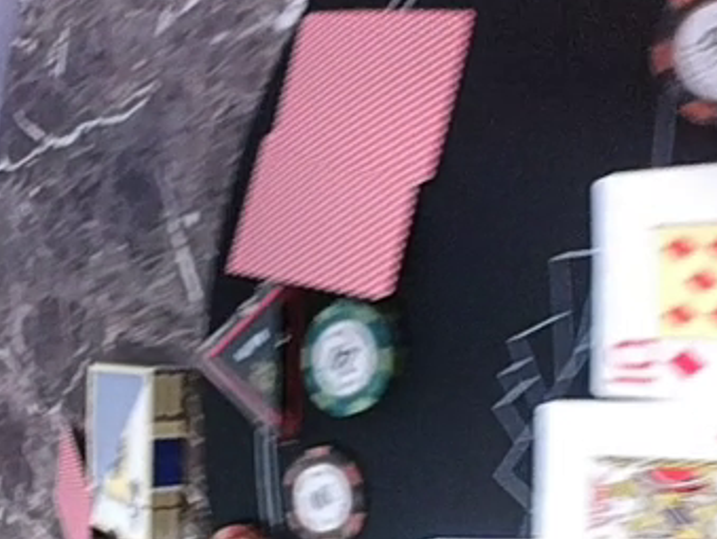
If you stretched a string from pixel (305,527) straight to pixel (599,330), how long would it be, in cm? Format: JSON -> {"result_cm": 14.0}
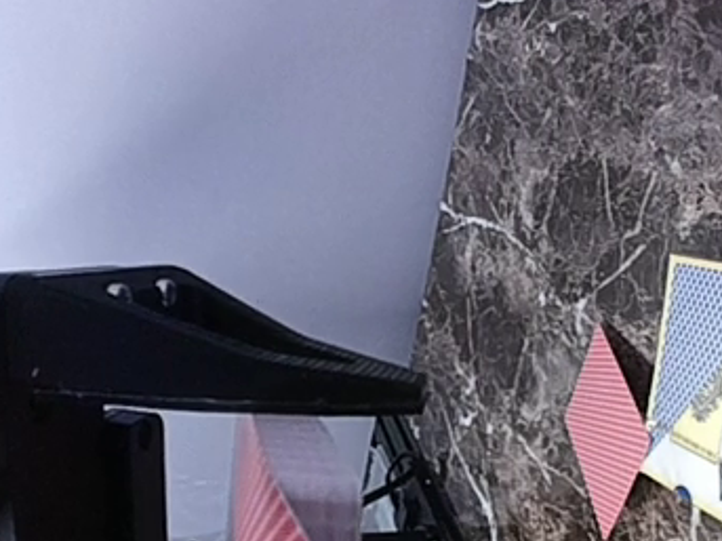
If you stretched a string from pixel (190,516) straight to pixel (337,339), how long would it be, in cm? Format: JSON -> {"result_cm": 24.4}
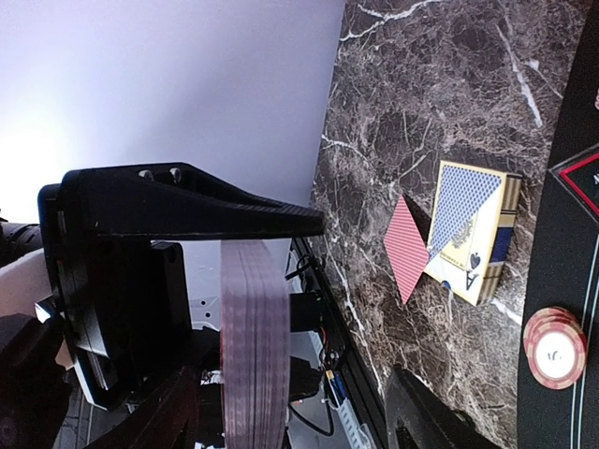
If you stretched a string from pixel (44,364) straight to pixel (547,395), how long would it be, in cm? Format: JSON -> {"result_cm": 24.3}
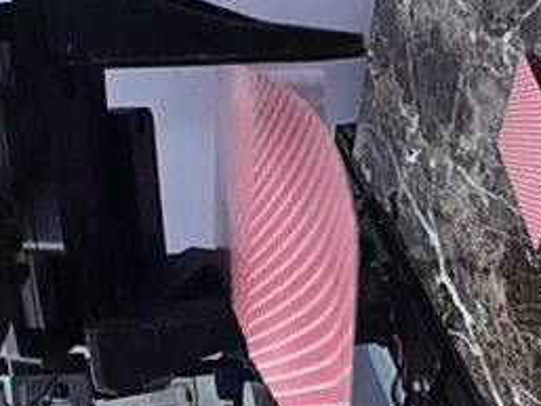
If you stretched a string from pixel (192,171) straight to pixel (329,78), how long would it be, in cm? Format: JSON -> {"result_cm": 16.5}
